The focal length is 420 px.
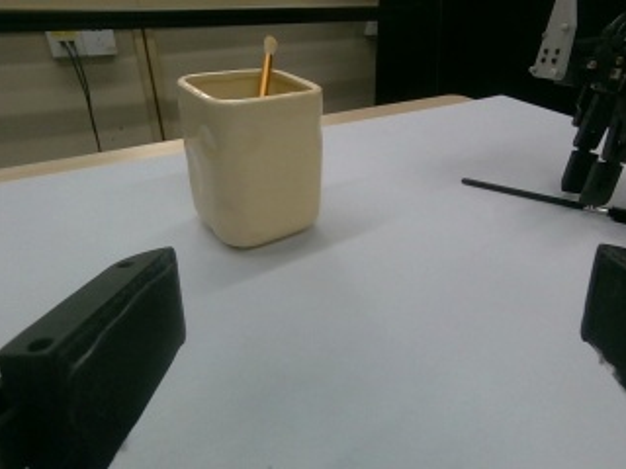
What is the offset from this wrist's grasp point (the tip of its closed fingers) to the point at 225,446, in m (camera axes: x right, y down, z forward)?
(-0.056, 0.087, 0.077)

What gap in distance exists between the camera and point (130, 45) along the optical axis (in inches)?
52.66

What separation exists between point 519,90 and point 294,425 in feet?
4.320

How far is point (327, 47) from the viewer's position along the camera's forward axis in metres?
1.752

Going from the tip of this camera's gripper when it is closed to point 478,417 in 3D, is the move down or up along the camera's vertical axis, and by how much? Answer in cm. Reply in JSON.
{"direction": "down", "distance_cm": 8.2}

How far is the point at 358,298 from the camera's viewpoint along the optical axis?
10.74 inches

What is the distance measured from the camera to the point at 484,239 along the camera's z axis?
1.090 ft

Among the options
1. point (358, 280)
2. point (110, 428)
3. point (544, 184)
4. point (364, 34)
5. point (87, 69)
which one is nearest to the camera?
point (110, 428)

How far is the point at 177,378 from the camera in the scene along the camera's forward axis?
0.220 metres

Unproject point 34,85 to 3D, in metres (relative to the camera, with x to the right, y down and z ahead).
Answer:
(-0.785, -0.424, 1.240)

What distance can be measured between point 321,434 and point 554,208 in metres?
0.310

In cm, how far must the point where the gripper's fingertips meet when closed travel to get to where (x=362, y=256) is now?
20.0

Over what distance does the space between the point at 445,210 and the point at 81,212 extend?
0.310 m

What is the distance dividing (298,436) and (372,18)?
141.0 centimetres

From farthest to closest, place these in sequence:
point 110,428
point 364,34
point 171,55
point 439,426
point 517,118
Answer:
1. point 364,34
2. point 171,55
3. point 517,118
4. point 439,426
5. point 110,428

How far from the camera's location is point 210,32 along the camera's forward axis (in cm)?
146.1

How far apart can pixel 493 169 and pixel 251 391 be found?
361mm

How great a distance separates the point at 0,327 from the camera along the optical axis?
25.1cm

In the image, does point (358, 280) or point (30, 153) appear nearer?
point (358, 280)

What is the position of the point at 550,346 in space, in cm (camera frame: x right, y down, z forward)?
(13.8, 6.5, 23.6)

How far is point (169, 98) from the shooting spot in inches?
58.31

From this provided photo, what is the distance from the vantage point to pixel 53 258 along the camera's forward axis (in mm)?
308

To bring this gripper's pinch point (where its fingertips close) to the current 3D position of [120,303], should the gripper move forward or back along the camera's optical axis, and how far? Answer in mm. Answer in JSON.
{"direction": "back", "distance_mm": 37}

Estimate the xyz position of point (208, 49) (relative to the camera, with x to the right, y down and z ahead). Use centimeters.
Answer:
(-35.9, -64.1, 148.5)

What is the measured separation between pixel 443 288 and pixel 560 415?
10.3 centimetres

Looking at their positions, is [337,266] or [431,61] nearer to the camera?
[337,266]

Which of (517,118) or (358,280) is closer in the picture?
(358,280)
